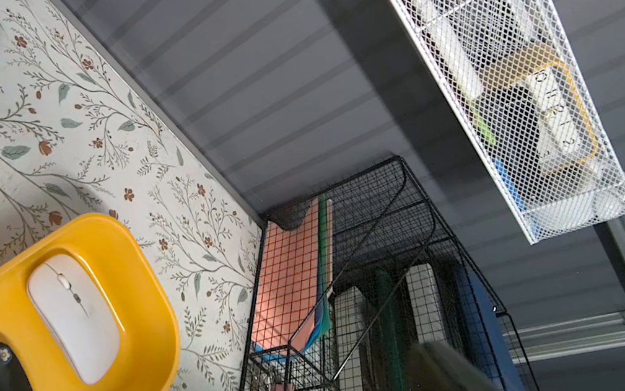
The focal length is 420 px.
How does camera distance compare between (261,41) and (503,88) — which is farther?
(261,41)

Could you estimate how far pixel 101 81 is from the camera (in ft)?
1.649

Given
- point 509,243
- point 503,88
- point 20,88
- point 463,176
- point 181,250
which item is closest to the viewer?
point 20,88

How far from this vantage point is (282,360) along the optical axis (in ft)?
2.050

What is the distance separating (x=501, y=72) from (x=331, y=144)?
252 millimetres

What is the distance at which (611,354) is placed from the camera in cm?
90.9

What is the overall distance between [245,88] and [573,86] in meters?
0.377

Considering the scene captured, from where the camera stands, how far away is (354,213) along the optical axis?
76.7cm

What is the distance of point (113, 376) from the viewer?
39.4 cm

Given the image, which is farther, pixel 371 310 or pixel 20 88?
pixel 371 310

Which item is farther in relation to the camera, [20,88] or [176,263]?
[176,263]

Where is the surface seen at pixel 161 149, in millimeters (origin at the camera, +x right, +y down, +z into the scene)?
(-217, -61, 571)

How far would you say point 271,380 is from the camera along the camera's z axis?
0.609m

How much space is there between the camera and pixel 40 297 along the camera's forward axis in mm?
335

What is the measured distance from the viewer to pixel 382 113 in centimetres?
64.0

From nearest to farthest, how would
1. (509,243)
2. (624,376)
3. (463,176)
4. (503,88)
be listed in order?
(503,88) → (463,176) → (509,243) → (624,376)

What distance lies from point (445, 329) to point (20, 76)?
0.669 metres

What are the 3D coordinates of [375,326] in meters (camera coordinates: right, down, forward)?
(0.092, 0.201, 0.796)

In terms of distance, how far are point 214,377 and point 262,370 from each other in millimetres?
90

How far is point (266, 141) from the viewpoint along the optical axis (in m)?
0.675

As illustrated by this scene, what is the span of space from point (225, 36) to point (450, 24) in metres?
0.278

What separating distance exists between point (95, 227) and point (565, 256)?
2.472 ft

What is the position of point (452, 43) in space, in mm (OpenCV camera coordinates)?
(137, -148, 460)
